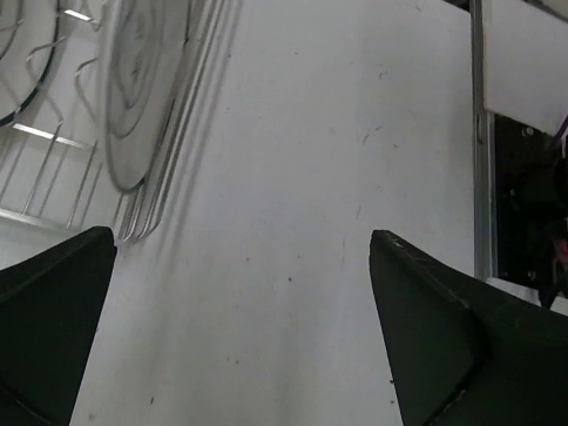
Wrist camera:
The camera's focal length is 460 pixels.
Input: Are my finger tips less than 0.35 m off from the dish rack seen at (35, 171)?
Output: yes
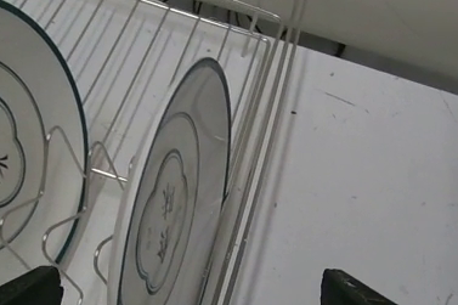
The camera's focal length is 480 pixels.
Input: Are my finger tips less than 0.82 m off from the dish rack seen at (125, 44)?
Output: yes
